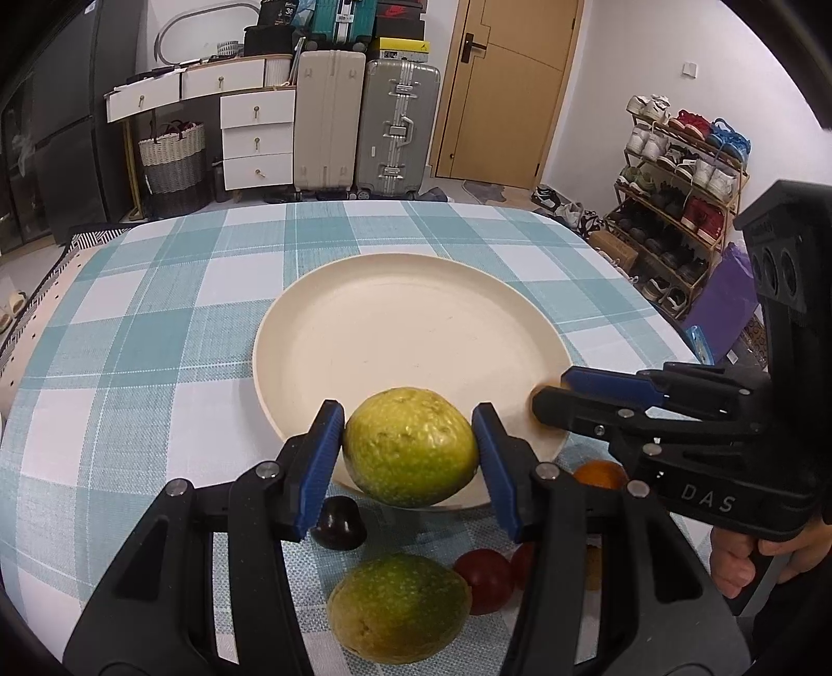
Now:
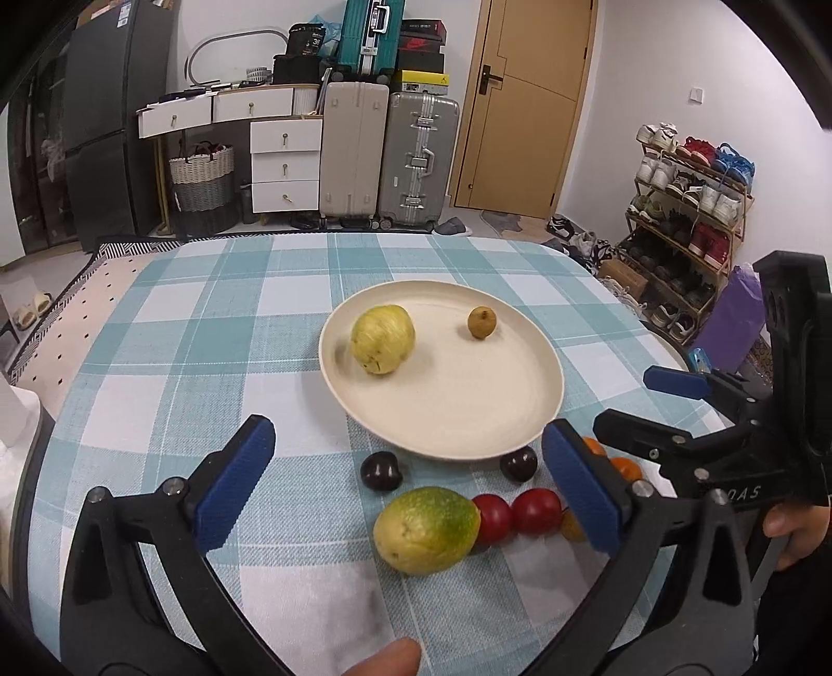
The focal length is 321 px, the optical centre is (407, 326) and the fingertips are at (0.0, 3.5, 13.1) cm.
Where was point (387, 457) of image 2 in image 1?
[342, 506]
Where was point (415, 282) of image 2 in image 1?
[385, 255]
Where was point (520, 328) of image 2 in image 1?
[514, 310]
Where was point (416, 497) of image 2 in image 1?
[378, 585]
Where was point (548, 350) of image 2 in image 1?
[552, 336]
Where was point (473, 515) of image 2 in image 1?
[459, 593]
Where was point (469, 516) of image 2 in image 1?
[453, 598]
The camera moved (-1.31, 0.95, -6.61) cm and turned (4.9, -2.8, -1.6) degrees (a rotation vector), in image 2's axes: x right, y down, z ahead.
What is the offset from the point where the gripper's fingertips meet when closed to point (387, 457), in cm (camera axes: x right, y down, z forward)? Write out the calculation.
In image 1: (342, 506)
Lens distortion: too large to triangulate
Estimated depth: about 18.9 cm
Right of the camera: about -1.2 cm
Down from the camera: about 8.2 cm
From the fingertips = (right, down, depth) - fingertips = (-1.2, 8.2, 18.9) - (0.0, 3.5, 13.1) = (-1.2, 4.7, 5.8) cm
Is that point where the fingertips would close? no
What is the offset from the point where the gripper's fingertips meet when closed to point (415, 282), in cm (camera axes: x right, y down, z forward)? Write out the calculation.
In image 1: (385, 255)
Lens distortion: too large to triangulate
Estimated depth: about 34.1 cm
Right of the camera = (x - centre x) * depth / focal length = (415 - 407) * 34.1 / 321 = 0.8 cm
Down from the camera = (y - centre y) * depth / focal length = (282 - 326) * 34.1 / 321 = -4.7 cm
From the fingertips = (right, down, depth) - fingertips = (0.8, -4.7, 34.1) - (0.0, 3.5, 13.1) = (0.8, -8.2, 21.0) cm
Is that point where the fingertips would close? no
